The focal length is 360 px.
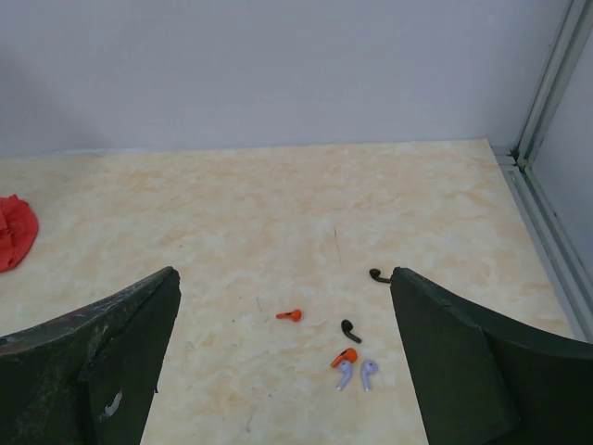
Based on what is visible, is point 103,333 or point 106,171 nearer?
point 103,333

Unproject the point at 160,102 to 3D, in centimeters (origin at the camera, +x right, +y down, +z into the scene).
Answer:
(-26.5, -24.1, 70.5)

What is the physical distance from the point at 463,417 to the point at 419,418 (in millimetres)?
324

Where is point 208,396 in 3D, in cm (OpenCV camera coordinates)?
(-9.9, 19.2, 40.7)

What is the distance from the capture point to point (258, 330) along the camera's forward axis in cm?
45.7

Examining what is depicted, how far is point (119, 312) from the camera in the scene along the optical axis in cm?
9.9

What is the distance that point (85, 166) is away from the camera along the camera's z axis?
2.555 feet

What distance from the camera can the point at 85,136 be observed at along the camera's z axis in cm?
78.9

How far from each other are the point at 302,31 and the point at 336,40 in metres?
0.057

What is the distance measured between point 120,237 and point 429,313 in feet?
1.968

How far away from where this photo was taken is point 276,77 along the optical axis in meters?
0.642

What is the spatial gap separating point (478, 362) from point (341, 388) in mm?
343

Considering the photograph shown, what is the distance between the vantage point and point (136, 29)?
0.606 meters

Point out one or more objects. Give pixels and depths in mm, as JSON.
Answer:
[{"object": "earbuds", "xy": [348, 327], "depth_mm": 437}]

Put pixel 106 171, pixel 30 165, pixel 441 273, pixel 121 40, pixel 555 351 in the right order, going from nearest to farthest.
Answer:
pixel 555 351 → pixel 441 273 → pixel 121 40 → pixel 106 171 → pixel 30 165

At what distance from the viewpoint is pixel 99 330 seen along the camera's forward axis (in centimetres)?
8.8

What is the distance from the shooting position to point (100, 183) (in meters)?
0.727

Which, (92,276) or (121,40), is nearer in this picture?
(92,276)
